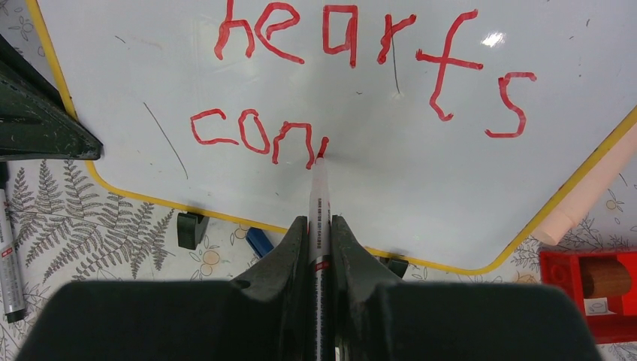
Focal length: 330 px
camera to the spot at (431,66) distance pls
Looks like 15.3 centimetres.

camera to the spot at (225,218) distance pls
Looks like 24.4 centimetres.

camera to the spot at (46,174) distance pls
Looks like 25.6 centimetres.

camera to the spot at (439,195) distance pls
Looks like 20.2 centimetres.

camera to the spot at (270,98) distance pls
Looks like 17.4 centimetres.

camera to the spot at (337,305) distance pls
Looks like 8.6 centimetres.

